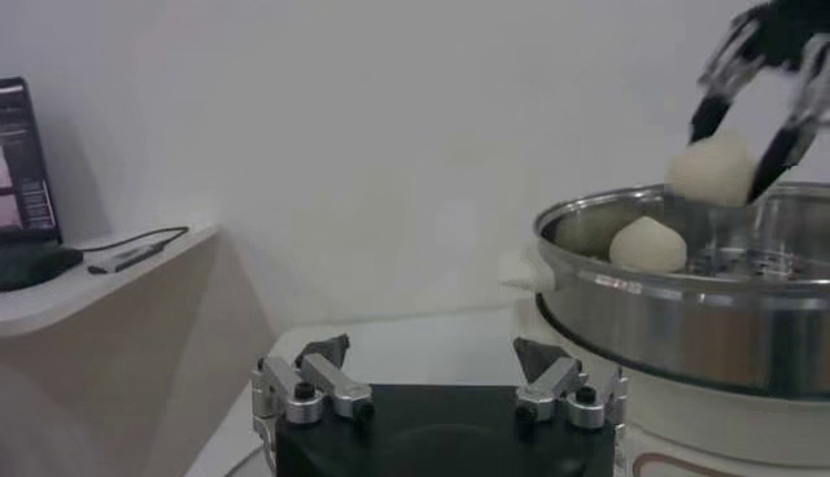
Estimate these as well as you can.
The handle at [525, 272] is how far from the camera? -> approximately 36.2 centimeters
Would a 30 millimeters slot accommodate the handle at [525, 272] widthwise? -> no
